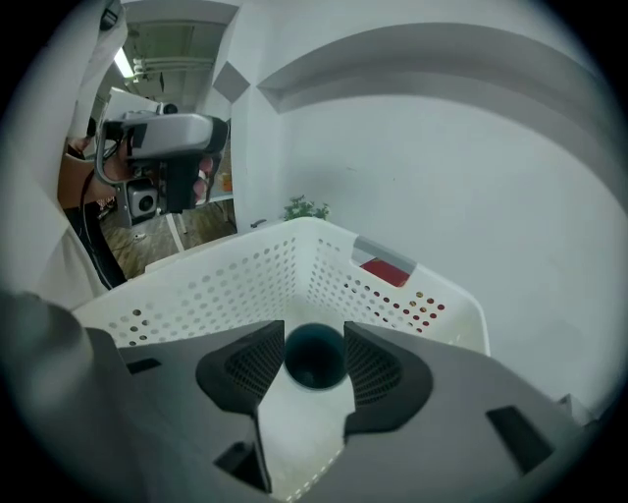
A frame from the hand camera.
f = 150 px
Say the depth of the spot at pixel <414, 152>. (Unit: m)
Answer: 0.37 m.
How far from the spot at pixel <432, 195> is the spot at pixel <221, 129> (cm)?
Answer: 53 cm.
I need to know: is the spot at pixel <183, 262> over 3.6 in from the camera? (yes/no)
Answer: Yes.
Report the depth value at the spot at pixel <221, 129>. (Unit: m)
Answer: 0.07 m.
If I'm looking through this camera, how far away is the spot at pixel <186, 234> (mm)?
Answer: 1851 mm.
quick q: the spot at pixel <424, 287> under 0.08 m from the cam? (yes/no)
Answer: No.
